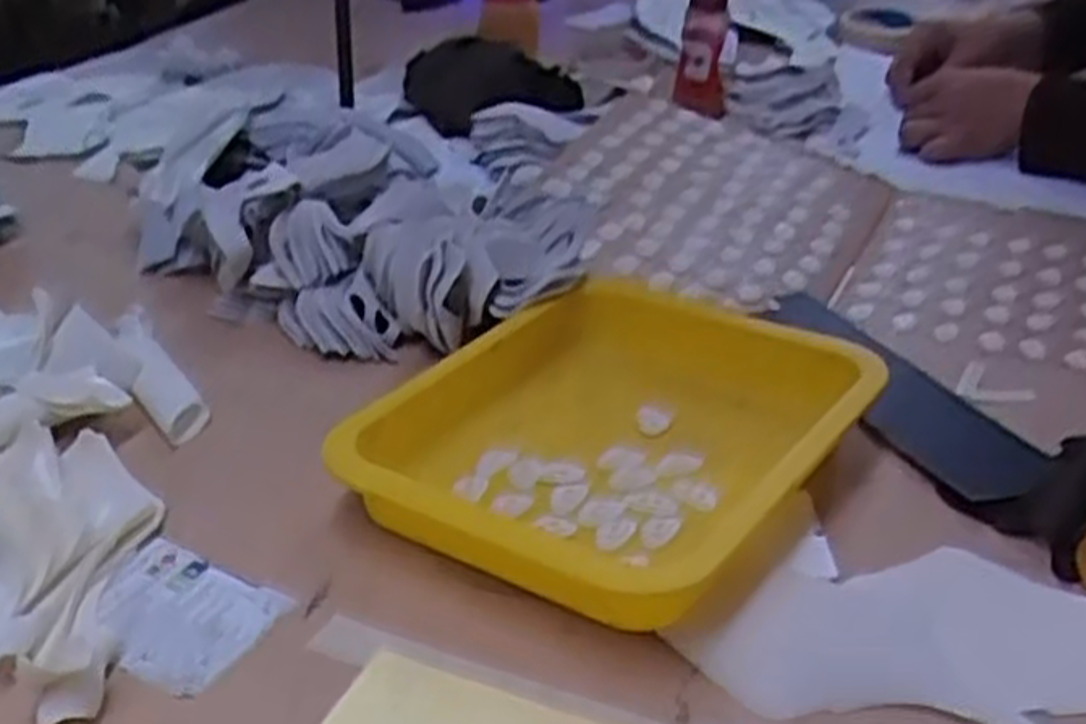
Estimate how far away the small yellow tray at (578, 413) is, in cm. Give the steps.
Endpoints: (322, 457), (886, 369)
Actual size: about 28.7 cm
Size in the image = sqrt((886 - 322)^2 + (457 - 369)^2) = 571 px
Focal length: about 1200 px
Distance from the camera = focal length * actual size / size in the image = 1200 * 28.7 / 571 = 60.3 cm
